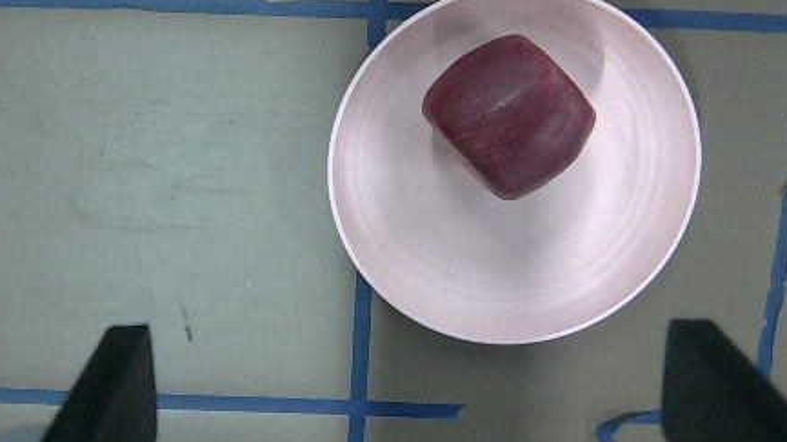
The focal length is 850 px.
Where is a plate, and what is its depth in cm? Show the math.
Position in the image: (482, 268)
Edge pixels: (382, 295), (646, 31)
Apparent size = √((646 − 382)² + (295 − 31)²) = 373 px
True size ≈ 19.6 cm
Distance from the camera = focal length × true size ÷ apparent size = 850 × 19.6 ÷ 373 = 44.7 cm
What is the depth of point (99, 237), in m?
0.489
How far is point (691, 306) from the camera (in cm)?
49.6
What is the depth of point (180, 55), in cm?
46.5
